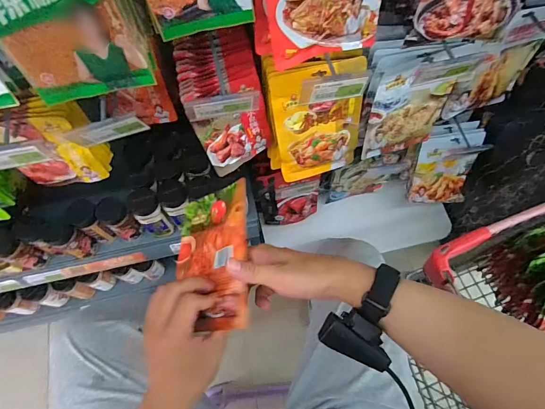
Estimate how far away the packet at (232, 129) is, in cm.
57.3
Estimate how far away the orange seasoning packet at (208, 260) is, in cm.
41.8
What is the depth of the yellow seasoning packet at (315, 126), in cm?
59.7
